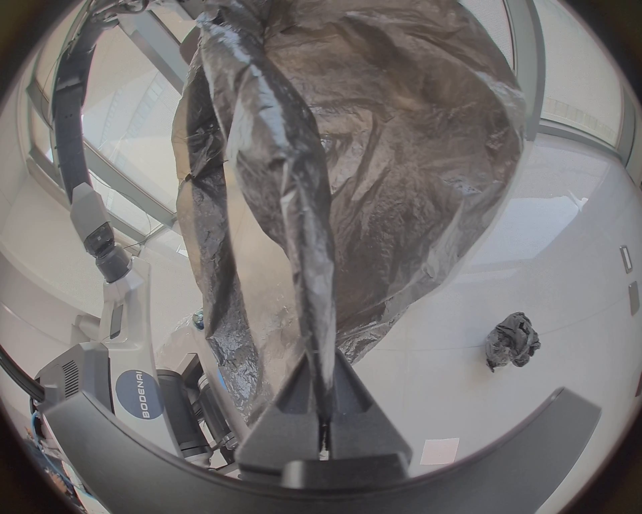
| lens-to-spot at (x=389, y=361) distance | 14in |
| the spot at (x=429, y=303)-the spot at (x=414, y=374) closer to camera | The spot at (x=414, y=374) |
| the spot at (x=403, y=378) range from camera | 13in |
| the spot at (x=187, y=353) distance to camera | 12in |
| distance the spot at (x=403, y=378) to the spot at (x=187, y=353) | 20in |
| the spot at (x=389, y=407) observed depth | 12in |
| the spot at (x=224, y=405) depth (from camera) | 9in |
